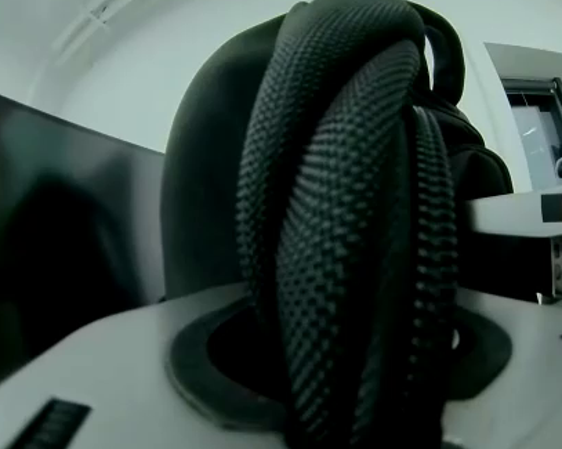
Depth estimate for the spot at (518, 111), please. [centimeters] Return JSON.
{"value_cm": 56.0}
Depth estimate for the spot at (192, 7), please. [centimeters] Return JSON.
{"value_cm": 103.8}
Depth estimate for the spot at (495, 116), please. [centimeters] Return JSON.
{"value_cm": 44.5}
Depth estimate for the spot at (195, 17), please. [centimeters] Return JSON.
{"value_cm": 101.3}
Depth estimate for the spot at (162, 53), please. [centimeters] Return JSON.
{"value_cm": 109.6}
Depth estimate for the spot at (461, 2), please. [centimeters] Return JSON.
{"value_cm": 40.6}
